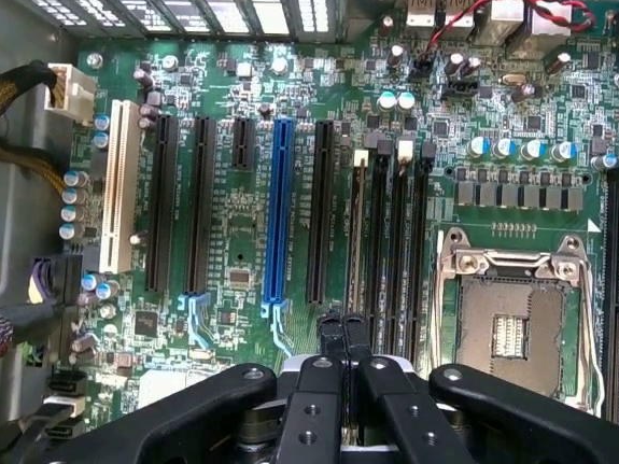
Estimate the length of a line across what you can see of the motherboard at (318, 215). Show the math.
Actual span ≈ 27.0 cm
Opposite edges: (71, 223), (610, 207)
Span in pixels = √((610 - 71)² + (223 - 207)²) = 539 px
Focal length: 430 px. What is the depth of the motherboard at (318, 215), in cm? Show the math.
Depth = focal length · actual span / span in pixels = 430 · 27.0 / 539 = 21.5 cm
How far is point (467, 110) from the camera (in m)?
0.211
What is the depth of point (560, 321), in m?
0.202
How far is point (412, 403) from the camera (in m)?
0.089
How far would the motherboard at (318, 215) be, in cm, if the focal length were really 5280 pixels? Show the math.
Depth = focal length · actual span / span in pixels = 5280 · 27.0 / 539 = 264.5 cm
